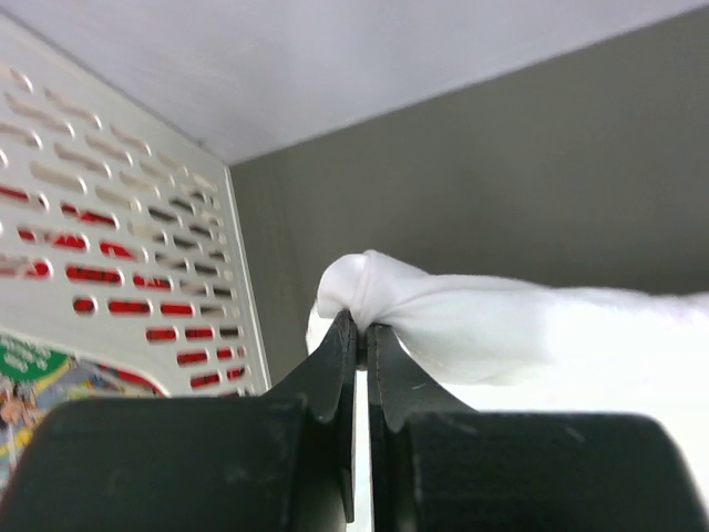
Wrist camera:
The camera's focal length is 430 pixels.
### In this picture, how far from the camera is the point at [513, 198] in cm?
25.6

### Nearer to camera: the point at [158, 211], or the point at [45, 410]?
point at [45, 410]

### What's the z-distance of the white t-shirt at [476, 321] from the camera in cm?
17.1

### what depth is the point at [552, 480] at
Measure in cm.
3.0

